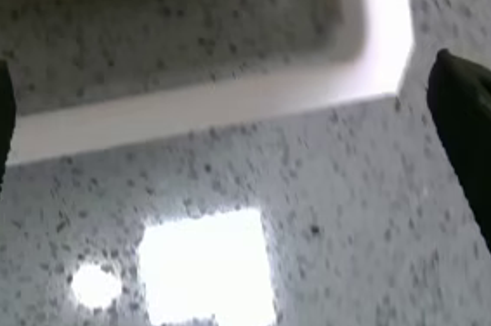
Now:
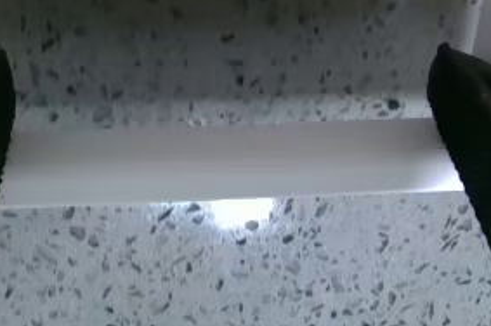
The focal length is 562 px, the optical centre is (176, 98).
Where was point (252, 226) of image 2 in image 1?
out of view
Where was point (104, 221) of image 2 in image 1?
out of view
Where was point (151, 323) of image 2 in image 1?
out of view
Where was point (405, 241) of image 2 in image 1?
out of view
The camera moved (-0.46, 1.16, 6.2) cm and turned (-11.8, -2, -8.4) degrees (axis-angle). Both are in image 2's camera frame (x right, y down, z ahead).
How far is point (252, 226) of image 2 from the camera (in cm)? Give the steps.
Same point in image 1: out of view, so can't triangulate
Depth by eye ≈ 16.1 cm
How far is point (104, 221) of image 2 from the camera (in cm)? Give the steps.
Same point in image 1: out of view, so can't triangulate
Depth by eye ≈ 15.8 cm
